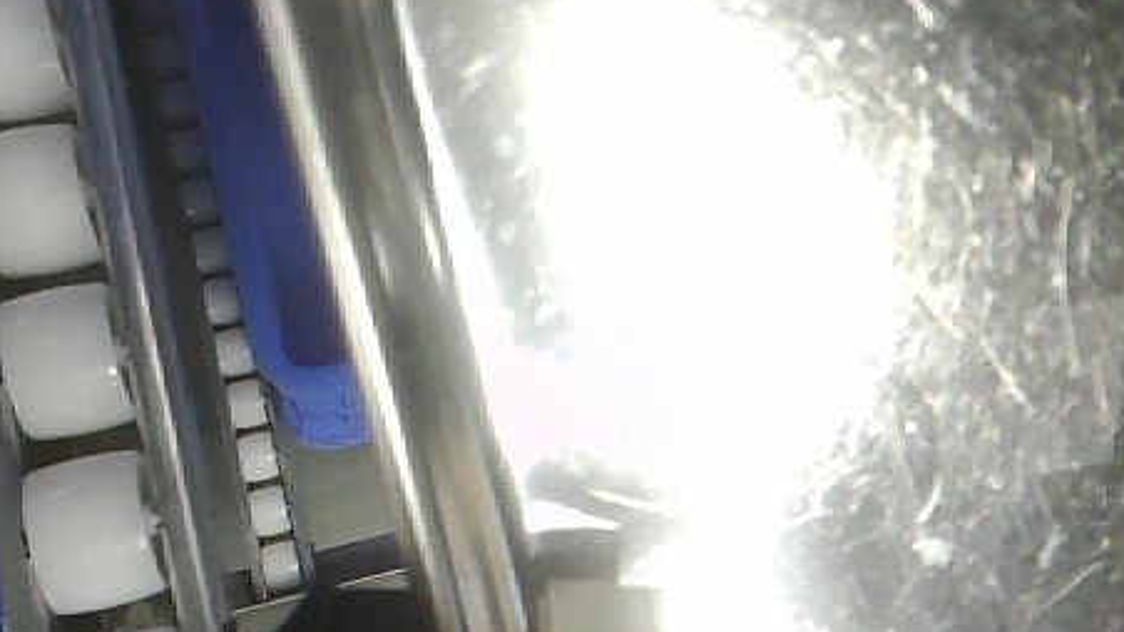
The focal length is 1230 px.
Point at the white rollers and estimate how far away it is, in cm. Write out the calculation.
Pixel: (73, 364)
Edge pixels: (45, 289), (76, 435)
Apparent size = √((76 - 45)² + (435 - 289)²) = 149 px
Physical size ≈ 3.4 cm
Depth = focal length · physical size / apparent size = 1230 · 3.4 / 149 = 28.1 cm
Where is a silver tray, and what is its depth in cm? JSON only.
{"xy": [993, 493], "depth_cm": 14.6}
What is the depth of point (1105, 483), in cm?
14.7
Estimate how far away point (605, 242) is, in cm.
13.3
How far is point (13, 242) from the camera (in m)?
0.29
